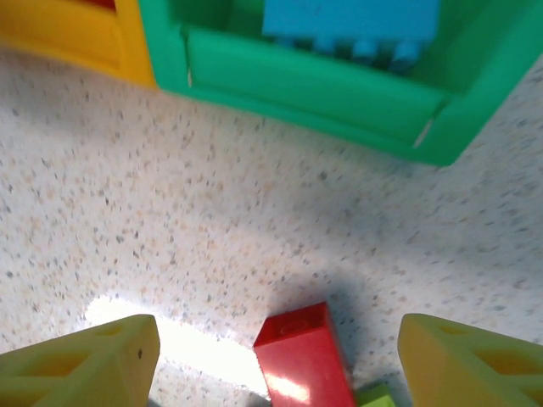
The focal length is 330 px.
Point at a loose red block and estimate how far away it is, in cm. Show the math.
Position in the image: (304, 361)
Edge pixels: (263, 375), (341, 353)
Size in pixels = √((341 − 263)² + (375 − 353)²) = 81 px
Real size ≈ 3.2 cm
Distance = focal length × real size / size in pixels = 330 × 3.2 / 81 = 13.0 cm
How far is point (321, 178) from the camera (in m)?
0.159
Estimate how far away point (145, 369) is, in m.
0.085
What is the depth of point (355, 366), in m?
0.158
